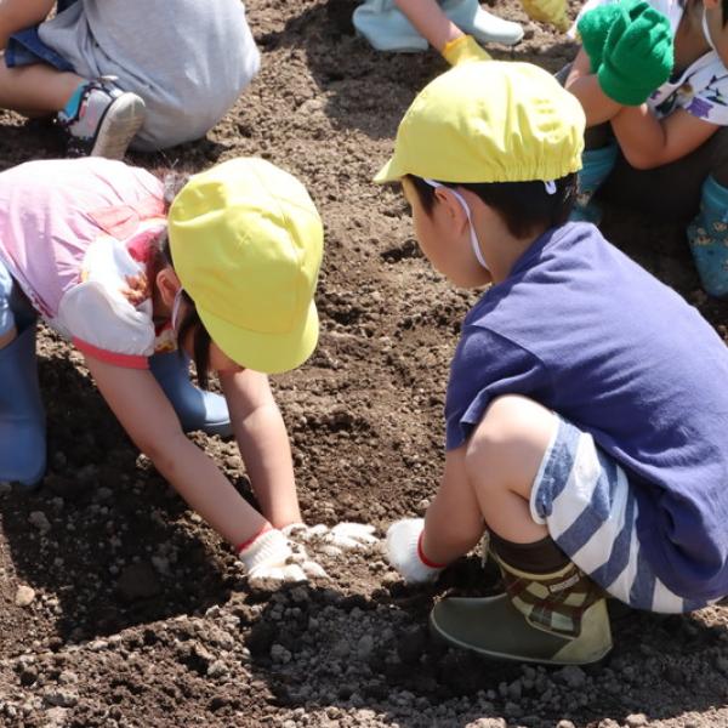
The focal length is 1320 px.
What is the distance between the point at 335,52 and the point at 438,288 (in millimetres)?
1266

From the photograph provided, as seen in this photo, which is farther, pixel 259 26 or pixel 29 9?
pixel 259 26

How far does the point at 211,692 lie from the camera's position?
232 cm

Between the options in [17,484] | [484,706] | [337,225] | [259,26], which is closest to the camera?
[484,706]

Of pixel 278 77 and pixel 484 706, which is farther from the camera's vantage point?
pixel 278 77

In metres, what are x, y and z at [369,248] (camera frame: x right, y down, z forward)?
(0.01, -0.31, 3.56)

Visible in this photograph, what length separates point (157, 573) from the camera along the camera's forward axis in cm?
271

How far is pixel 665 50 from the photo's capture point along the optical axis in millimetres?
3047

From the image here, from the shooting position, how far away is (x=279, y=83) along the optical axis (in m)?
4.22

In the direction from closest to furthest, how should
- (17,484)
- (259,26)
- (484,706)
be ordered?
(484,706) → (17,484) → (259,26)

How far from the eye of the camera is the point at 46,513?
2.75 m

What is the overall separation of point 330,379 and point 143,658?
101cm

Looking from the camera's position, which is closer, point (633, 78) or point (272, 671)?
point (272, 671)

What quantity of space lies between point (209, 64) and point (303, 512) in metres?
1.52

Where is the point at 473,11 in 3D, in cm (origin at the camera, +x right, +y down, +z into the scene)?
(37, -118, 441)

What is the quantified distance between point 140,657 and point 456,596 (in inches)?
24.8

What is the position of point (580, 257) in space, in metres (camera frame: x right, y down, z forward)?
(0.37, -0.18, 2.26)

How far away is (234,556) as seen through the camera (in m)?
2.73

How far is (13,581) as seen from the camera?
2.64m

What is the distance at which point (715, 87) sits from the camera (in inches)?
132

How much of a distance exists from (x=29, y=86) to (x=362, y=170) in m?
0.99

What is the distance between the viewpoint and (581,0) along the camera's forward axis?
4.68 meters

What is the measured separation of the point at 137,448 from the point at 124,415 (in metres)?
0.34
